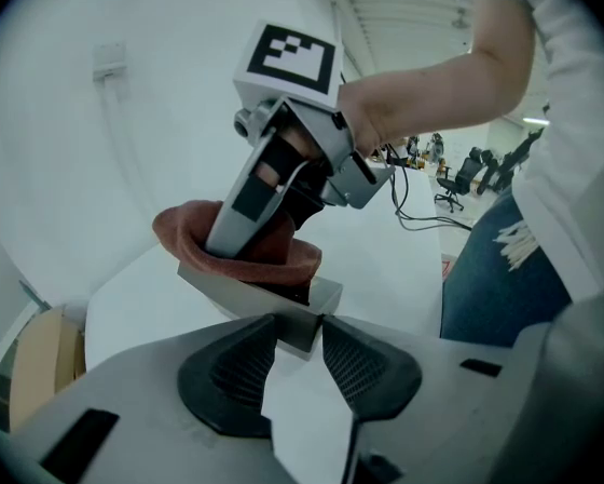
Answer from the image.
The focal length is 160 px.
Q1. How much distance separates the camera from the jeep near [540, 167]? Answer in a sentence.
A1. This photo doesn't show any jeep.

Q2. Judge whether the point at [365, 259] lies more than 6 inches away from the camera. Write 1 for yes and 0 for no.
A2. 1

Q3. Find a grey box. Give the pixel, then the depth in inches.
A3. [237, 293], 4.5 inches

